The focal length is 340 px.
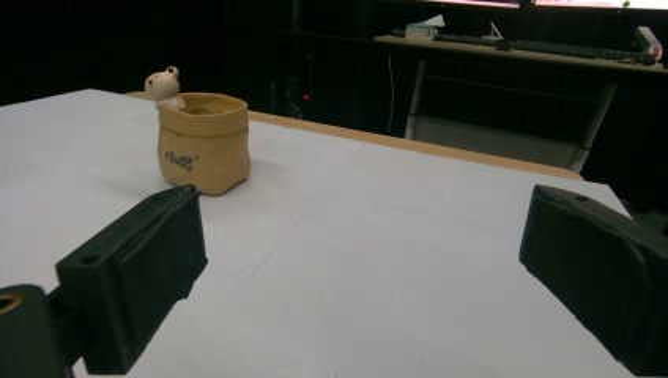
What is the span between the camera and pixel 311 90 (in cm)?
207.4

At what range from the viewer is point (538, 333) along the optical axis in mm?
201

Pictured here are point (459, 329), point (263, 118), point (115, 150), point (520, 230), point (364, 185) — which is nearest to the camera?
point (459, 329)

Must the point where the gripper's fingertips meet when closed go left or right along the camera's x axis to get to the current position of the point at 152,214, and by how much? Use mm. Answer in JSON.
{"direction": "left", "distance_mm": 48}

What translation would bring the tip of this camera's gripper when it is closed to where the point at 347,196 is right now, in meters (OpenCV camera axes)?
(0.005, 0.001, 0.219)

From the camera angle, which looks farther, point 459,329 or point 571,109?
point 571,109

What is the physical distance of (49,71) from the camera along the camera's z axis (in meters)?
1.162

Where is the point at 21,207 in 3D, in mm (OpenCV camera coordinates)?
(-255, 15, 278)

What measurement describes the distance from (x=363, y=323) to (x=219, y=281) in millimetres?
95

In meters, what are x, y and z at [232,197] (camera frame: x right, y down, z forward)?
(-0.093, 0.008, 0.315)

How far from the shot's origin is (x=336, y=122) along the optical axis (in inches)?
74.25

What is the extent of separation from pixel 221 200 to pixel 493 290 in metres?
0.231

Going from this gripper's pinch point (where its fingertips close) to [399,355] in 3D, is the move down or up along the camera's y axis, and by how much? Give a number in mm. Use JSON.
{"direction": "down", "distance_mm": 83}

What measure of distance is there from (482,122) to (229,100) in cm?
162.3

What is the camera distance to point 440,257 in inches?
10.16

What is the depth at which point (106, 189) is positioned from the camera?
0.312 metres

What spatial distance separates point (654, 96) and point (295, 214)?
1.770 m

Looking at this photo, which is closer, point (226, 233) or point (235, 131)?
point (226, 233)

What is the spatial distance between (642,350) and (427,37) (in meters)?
1.297

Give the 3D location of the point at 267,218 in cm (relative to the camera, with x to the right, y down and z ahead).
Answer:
(-5.6, 2.5, 29.0)

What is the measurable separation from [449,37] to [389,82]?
0.445m

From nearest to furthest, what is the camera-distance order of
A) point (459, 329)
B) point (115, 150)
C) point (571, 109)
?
point (459, 329)
point (115, 150)
point (571, 109)

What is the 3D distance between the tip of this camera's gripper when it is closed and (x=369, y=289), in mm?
128

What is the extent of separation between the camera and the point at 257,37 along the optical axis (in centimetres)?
121.4

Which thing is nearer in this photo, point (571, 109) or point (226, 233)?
point (226, 233)

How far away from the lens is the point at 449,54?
1.033 metres

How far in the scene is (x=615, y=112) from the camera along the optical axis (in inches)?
56.43
